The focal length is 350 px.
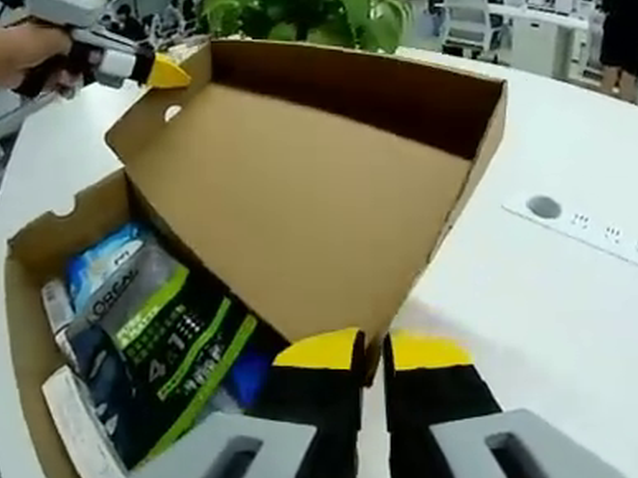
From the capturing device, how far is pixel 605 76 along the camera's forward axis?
1.615 m

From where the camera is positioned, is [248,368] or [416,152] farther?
[416,152]

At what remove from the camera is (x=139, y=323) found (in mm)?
206

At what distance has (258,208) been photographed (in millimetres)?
211

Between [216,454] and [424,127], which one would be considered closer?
[216,454]

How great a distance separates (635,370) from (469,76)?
253 mm

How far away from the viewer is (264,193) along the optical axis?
21.6 centimetres

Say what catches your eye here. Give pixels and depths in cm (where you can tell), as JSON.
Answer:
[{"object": "recessed power strip", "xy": [630, 243], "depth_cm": 25.8}, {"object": "shoe box", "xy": [65, 284]}, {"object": "soft packet", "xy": [180, 342], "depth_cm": 18.5}]

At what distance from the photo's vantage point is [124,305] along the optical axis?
0.223 m

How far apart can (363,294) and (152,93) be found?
27.4cm

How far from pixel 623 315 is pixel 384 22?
1.698ft

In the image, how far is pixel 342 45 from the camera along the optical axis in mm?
476

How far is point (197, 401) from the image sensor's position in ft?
0.510

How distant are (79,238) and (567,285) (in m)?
0.459

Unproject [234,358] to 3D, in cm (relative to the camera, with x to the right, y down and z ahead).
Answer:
(-4.3, 6.0, 16.4)

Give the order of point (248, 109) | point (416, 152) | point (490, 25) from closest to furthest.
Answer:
point (416, 152)
point (248, 109)
point (490, 25)

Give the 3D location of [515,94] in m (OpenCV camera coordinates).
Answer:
(0.398, -0.286, 0.581)

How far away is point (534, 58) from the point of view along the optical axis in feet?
7.088
